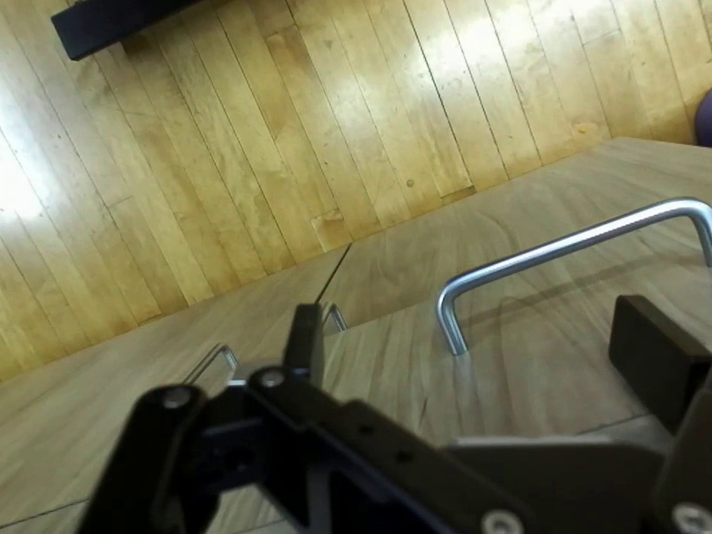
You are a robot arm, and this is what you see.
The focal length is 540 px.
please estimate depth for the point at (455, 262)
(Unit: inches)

21.9 inches

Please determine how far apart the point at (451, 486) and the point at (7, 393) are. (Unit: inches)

41.0 inches

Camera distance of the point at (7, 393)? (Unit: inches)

35.9 inches

